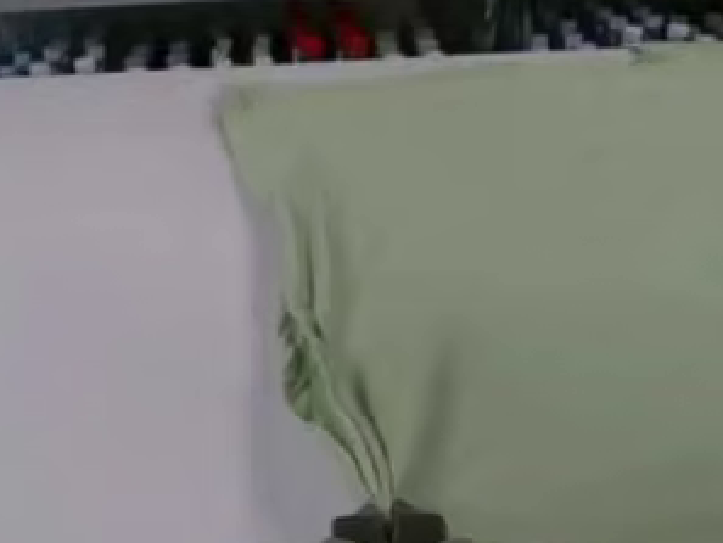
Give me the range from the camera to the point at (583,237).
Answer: 43.9 centimetres.
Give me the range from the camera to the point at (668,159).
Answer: 51.3 centimetres.
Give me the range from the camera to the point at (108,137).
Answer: 55.9 centimetres.
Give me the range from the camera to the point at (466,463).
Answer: 31.7 centimetres.
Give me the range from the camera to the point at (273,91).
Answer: 59.5 centimetres.
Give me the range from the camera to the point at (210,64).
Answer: 141.8 centimetres.
